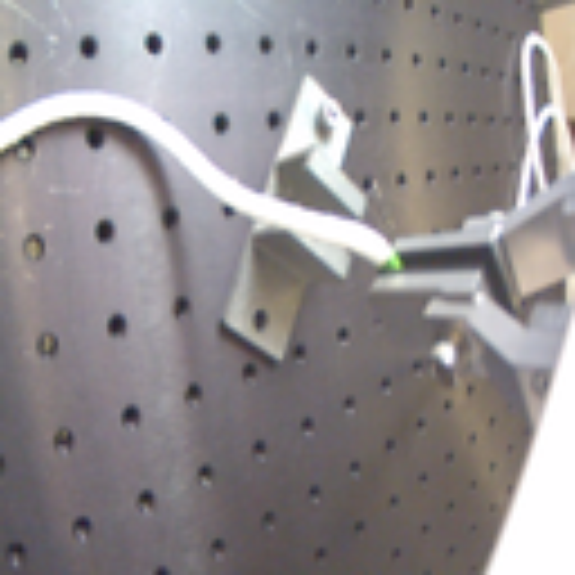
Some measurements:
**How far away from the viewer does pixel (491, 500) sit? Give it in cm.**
around 30.0 centimeters

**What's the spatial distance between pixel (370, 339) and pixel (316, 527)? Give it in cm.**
around 7.3 centimeters

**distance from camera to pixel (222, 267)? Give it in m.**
around 0.180 meters

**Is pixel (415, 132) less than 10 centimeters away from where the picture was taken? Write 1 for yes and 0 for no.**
0

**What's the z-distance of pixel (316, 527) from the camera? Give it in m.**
around 0.210 meters

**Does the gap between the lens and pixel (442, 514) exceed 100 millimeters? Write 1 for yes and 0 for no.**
1

